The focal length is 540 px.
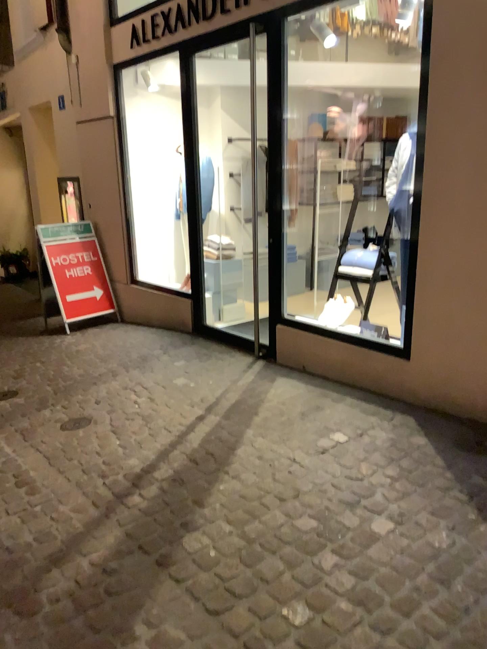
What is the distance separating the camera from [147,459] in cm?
286

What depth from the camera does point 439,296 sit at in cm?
307

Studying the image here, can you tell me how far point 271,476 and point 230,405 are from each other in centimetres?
97

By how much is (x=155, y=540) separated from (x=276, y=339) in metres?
2.23

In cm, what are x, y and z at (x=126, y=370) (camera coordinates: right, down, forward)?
(-93, 43, 436)

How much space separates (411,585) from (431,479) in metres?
0.73

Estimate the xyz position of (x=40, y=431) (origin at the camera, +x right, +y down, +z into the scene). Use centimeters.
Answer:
(-125, 70, 333)

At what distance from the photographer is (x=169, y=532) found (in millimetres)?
2217

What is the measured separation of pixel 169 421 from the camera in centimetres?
335

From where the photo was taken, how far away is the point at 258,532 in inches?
85.7

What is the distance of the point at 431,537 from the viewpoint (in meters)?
2.06

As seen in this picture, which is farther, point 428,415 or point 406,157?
point 406,157

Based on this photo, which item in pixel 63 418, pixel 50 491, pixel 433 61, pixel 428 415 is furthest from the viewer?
pixel 63 418

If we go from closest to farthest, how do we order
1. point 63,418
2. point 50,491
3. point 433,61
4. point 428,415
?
1. point 50,491
2. point 433,61
3. point 428,415
4. point 63,418

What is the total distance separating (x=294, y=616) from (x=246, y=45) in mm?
3562

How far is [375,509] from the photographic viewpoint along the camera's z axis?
227cm

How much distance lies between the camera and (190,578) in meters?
1.94

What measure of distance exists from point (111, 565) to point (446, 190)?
8.03 ft

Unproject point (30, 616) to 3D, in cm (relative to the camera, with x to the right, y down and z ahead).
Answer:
(-70, 99, 178)

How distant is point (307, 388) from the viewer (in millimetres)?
3736

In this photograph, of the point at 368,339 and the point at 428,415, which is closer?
the point at 428,415

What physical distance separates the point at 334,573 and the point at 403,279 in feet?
7.61

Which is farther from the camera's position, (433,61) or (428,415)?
(428,415)
